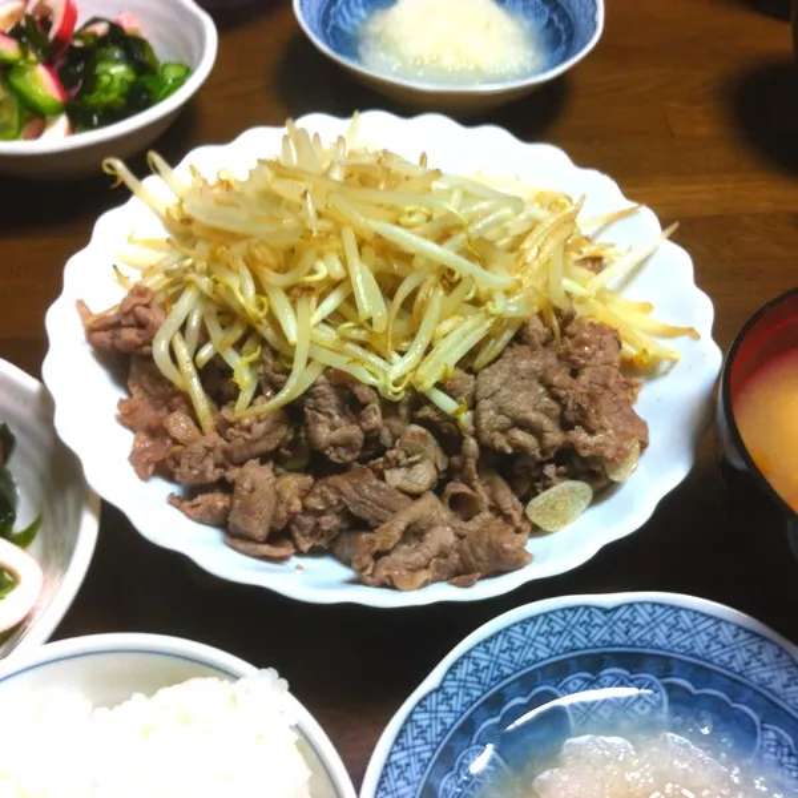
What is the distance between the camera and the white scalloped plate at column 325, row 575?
430 mm

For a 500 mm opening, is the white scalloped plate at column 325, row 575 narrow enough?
Yes

